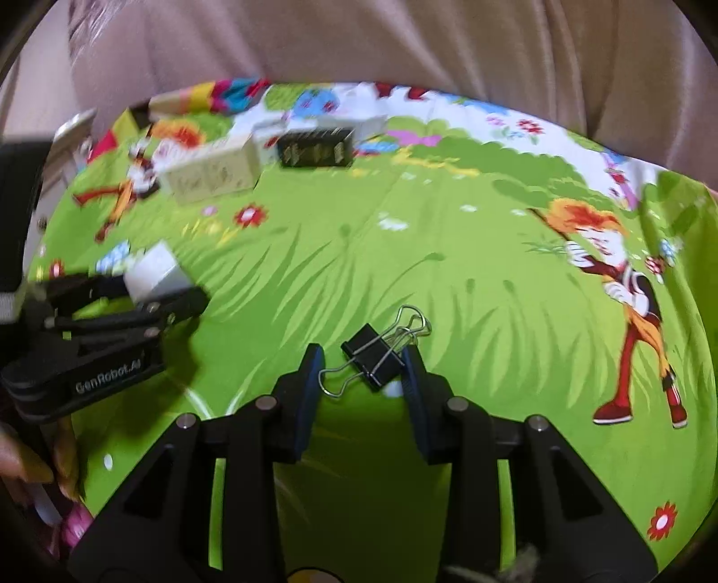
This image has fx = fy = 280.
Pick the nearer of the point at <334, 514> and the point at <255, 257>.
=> the point at <334, 514>
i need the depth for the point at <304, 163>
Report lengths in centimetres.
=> around 28.8 centimetres
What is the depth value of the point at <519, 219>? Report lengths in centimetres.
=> around 21.5 centimetres
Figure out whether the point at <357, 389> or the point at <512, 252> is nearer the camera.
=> the point at <357, 389>
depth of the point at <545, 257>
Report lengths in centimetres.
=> around 18.0 centimetres
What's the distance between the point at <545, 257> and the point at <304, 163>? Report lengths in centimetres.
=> around 25.9 centimetres
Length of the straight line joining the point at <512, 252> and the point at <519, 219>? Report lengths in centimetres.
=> around 5.4 centimetres
